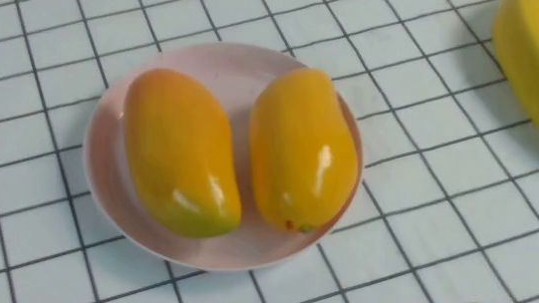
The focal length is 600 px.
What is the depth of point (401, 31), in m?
0.480
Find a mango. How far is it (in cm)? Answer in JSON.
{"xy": [515, 23], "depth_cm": 43.7}
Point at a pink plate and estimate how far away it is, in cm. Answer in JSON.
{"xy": [236, 71], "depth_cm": 45.6}
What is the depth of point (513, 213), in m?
0.399
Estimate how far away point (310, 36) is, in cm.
47.9
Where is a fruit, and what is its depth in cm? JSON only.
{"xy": [178, 150], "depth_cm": 35.4}
